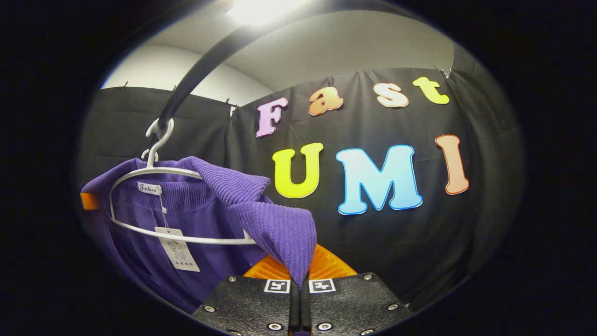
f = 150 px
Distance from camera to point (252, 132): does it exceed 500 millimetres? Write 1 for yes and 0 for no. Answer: 1
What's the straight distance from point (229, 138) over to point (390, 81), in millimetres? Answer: 1371 millimetres
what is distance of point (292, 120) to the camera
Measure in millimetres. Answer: 954 millimetres
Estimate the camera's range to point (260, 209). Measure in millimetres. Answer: 109 millimetres
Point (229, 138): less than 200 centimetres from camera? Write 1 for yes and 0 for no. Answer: 1
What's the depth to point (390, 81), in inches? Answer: 26.8 inches
